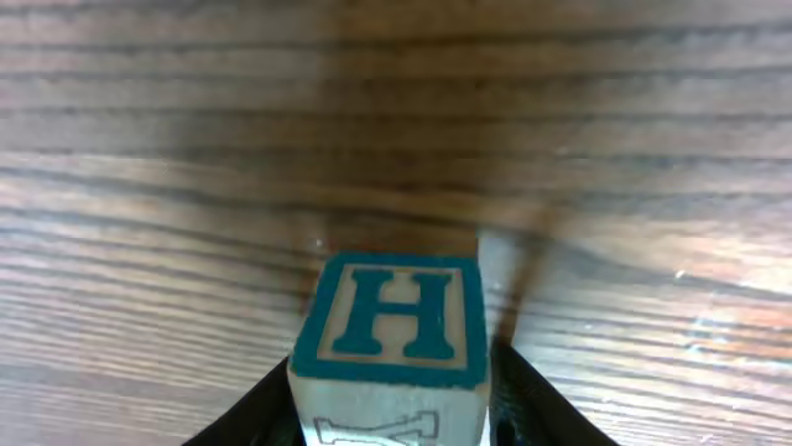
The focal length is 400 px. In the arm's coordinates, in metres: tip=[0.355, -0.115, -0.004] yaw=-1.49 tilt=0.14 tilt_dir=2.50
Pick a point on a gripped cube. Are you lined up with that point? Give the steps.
Gripped cube: pixel (389, 379)
Where the gripper would land: (394, 355)
Gap right in the picture ≈ 0.002 m
Gap up in the picture ≈ 0.030 m, ignoring height (the point only appears below the landing spot because of the viewpoint)
Picture right, in the arm's axes = (cos(yaw), sin(yaw)) = (cos(-1.49), sin(-1.49)) = (0.081, -0.997)
Picture up, in the arm's axes = (-sin(yaw), cos(yaw)) = (0.997, 0.081)
Move = gap right · picture right + gap up · picture up = 0.002 · (0.081, -0.997) + 0.030 · (0.997, 0.081) = (0.030, 0.000) m
Target = tip + move = (0.355, -0.115) + (0.030, 0.000) = (0.385, -0.115) m
Length of the move = √(0.030² + 0.000²) = 0.030 m
Lined up (within 0.02 m)? 0.030 ≥ 0.02, so no
